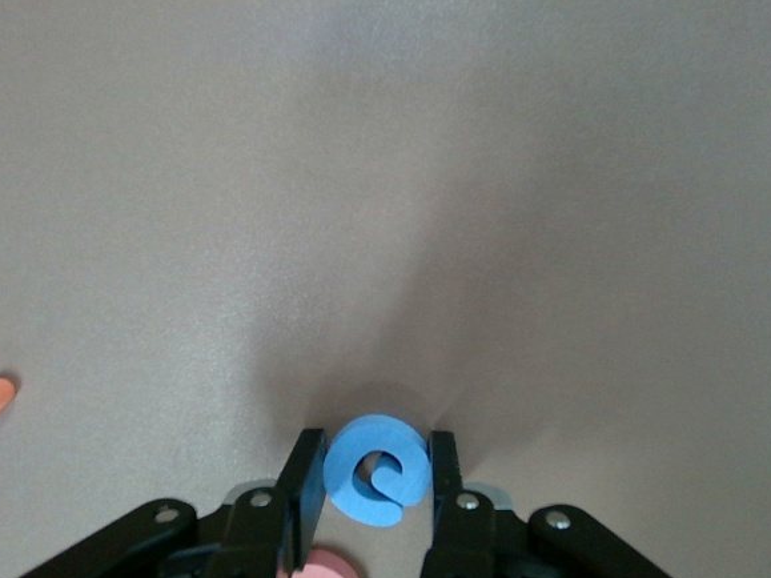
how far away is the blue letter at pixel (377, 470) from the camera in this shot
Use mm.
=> Depth: 149 mm.
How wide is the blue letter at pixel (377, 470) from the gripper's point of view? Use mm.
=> Roughly 32 mm.
